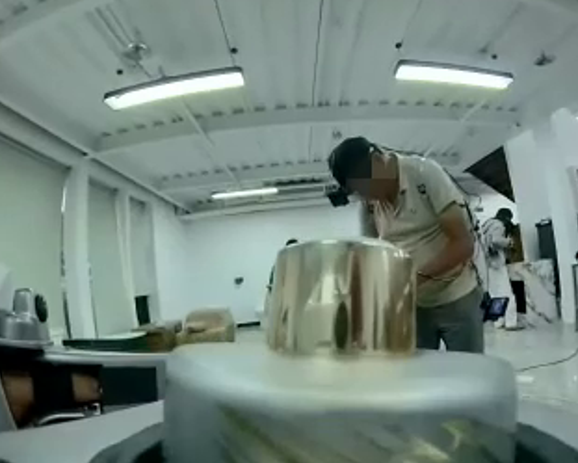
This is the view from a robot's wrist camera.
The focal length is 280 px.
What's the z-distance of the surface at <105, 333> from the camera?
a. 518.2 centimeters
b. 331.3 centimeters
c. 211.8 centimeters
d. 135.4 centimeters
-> b
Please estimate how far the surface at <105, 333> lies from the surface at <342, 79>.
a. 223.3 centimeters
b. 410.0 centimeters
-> b
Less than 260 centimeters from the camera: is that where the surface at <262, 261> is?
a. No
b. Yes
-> a
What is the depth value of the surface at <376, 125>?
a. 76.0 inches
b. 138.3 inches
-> b
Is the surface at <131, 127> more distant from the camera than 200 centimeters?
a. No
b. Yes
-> b
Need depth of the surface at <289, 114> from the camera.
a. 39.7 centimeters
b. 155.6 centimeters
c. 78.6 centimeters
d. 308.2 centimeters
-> d
